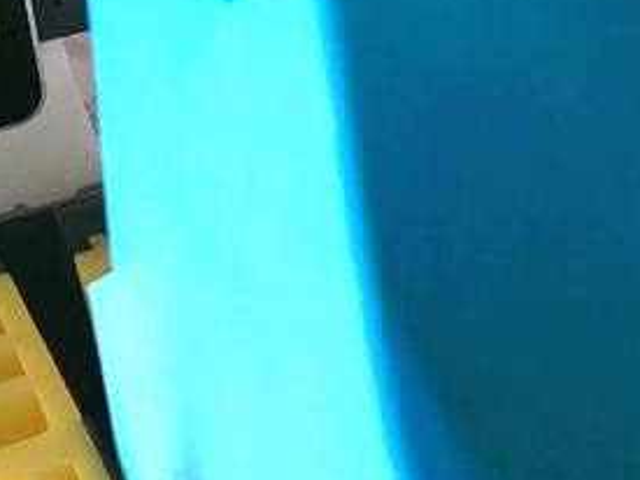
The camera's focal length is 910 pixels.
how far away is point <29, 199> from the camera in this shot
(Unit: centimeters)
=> About 18.4 centimetres
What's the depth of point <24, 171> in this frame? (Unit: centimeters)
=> About 18.0 centimetres
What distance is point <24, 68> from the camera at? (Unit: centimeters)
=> About 16.8 centimetres
